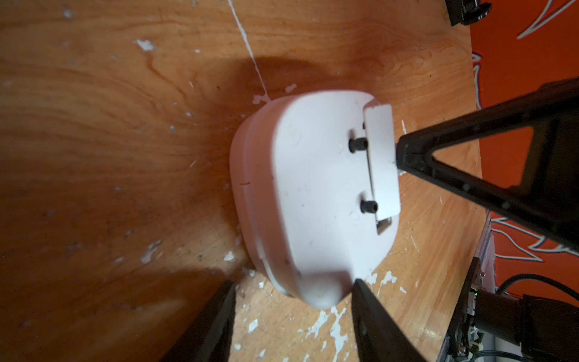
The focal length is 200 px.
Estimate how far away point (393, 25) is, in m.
0.206
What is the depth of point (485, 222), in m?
0.514
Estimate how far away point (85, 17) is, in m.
0.067
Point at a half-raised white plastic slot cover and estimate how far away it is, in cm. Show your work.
Position in the image: (380, 157)
Edges: (376, 105), (387, 218)
Span in the image = √((387 − 376)² + (218 − 105)²) = 114 px
Physical span ≈ 5.7 cm
Depth = focal length × physical span ÷ span in the image = 200 × 5.7 ÷ 114 = 10.0 cm
